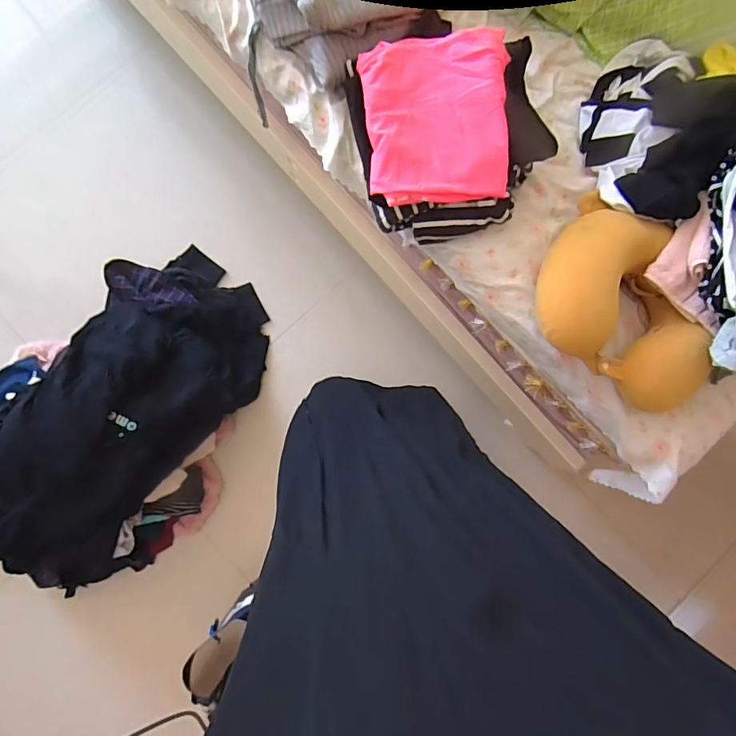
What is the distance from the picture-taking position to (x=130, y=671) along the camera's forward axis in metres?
1.130

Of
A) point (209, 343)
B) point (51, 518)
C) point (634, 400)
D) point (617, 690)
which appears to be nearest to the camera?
point (617, 690)

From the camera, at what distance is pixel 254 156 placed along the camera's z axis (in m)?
1.185

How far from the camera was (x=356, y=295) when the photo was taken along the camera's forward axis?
1.223 metres

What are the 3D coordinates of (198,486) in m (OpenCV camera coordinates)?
(-0.408, 0.283, 1.095)

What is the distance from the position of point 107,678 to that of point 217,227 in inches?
46.01

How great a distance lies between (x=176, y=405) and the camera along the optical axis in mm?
991

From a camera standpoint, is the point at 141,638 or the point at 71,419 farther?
the point at 141,638

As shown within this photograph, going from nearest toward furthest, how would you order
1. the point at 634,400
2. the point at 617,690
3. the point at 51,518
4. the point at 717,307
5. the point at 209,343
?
the point at 617,690 → the point at 717,307 → the point at 634,400 → the point at 51,518 → the point at 209,343

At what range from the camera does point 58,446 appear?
879 mm

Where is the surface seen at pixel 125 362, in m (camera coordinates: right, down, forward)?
(-0.500, -0.011, 0.940)

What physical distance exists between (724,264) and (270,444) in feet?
3.198

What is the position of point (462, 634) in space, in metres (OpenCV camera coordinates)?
(0.067, 0.187, 0.320)

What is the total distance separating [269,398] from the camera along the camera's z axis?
3.832 ft

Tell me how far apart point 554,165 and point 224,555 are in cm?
111.8

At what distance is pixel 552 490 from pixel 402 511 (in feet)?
2.583

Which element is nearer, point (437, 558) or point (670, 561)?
point (437, 558)

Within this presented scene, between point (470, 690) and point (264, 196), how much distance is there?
119.1cm

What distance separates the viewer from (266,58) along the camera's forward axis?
709 mm

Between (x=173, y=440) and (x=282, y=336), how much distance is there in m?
0.363

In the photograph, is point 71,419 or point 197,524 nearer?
point 71,419

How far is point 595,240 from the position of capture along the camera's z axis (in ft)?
2.010

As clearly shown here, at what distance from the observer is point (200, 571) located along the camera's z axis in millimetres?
1148
